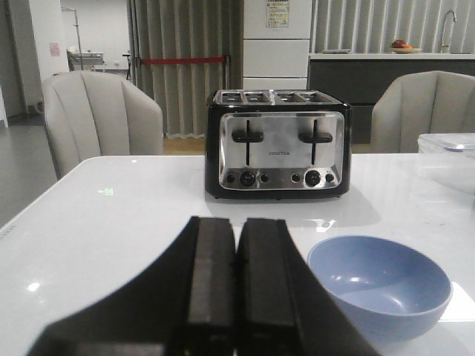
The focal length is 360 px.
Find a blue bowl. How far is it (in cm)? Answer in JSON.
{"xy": [391, 291], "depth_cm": 40.5}
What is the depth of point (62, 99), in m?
1.40
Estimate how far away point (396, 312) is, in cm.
38.2
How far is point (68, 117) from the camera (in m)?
1.41
